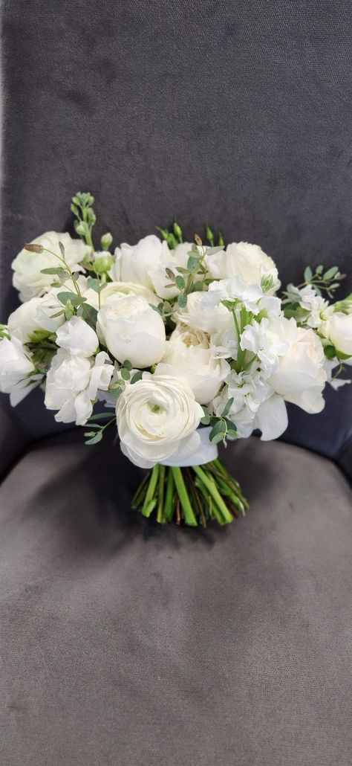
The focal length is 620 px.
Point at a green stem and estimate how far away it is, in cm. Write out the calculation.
Position in the image: (183, 496)
Edge pixels: (174, 465), (192, 526)
Size in the image = √((192 − 174)² + (526 − 465)²) = 64 px
Actual size ≈ 5.1 cm
Depth = focal length × actual size / size in the image = 620 × 5.1 / 64 = 49.4 cm
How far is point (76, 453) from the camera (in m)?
0.590
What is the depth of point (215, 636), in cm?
42.3
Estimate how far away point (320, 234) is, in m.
0.515
